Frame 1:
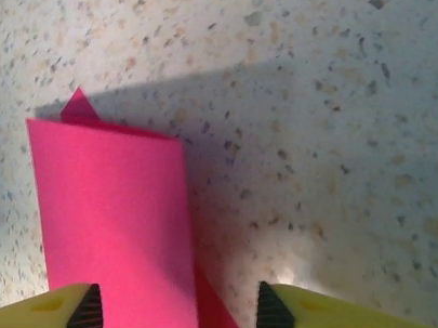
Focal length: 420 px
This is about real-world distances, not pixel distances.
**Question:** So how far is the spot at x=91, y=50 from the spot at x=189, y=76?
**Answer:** around 4.2 cm

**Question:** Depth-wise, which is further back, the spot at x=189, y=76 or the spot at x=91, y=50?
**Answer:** the spot at x=91, y=50

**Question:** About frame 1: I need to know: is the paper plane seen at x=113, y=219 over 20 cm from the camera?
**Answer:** no

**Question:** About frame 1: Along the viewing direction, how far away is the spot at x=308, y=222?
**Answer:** around 10.2 cm

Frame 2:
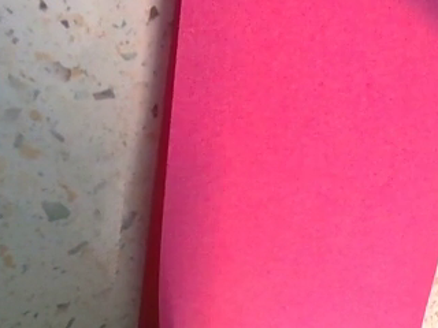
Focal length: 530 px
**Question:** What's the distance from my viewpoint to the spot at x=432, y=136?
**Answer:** around 14.0 cm

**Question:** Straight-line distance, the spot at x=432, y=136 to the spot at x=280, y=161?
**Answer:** around 5.7 cm

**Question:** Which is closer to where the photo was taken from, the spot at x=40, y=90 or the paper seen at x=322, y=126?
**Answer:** the spot at x=40, y=90

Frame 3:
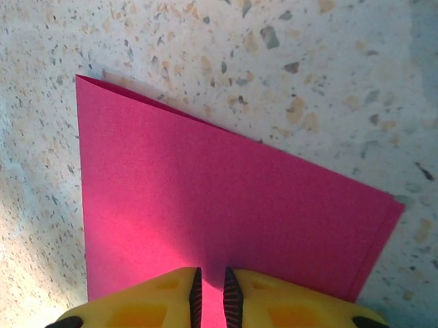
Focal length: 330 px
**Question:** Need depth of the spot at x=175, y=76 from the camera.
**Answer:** around 8.3 cm

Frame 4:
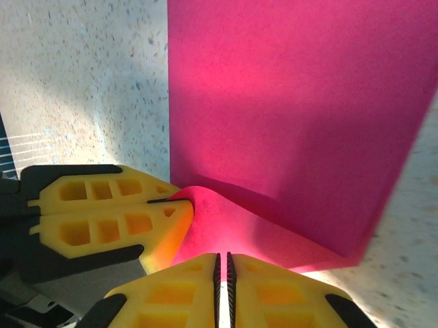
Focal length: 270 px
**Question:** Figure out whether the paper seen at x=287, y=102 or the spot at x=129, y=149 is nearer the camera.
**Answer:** the paper seen at x=287, y=102

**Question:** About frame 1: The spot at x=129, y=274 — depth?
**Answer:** around 12.7 cm

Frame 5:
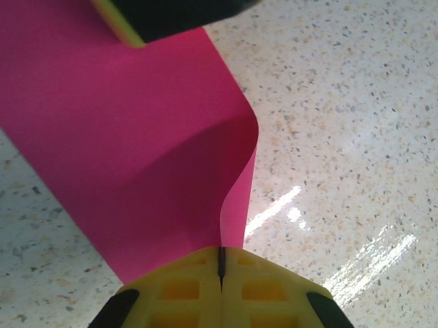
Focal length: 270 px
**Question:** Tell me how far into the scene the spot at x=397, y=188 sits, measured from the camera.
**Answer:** around 16.9 cm

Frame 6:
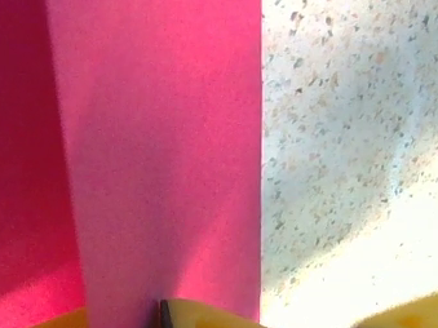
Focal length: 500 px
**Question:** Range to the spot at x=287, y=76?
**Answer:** around 13.7 cm

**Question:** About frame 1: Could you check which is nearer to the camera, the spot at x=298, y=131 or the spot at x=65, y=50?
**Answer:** the spot at x=298, y=131

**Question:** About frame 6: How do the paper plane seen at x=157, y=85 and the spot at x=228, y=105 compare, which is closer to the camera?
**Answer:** the paper plane seen at x=157, y=85

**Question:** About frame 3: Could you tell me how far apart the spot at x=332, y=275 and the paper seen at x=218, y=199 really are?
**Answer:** around 3.3 cm

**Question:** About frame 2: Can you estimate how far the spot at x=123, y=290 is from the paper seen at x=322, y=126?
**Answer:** around 5.1 cm

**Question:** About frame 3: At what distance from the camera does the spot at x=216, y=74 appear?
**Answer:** around 7.6 cm

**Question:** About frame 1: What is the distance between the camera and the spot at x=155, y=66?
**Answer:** around 12.1 cm

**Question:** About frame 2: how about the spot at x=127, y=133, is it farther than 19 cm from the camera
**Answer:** no

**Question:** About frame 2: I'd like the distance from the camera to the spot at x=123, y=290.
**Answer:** around 8.3 cm

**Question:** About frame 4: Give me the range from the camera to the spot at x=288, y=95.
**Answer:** around 8.5 cm

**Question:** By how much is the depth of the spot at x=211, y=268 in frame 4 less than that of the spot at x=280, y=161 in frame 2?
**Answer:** 2.6 cm

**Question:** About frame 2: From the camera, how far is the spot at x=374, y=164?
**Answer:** around 12.4 cm

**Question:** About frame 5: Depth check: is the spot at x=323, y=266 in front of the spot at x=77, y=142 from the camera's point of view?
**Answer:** no

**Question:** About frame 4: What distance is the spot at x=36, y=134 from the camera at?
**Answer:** around 35.2 cm

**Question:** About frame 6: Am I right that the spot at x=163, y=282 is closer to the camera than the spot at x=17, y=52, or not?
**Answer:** no

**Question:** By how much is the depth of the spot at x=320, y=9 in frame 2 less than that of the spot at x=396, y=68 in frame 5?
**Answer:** 6.5 cm

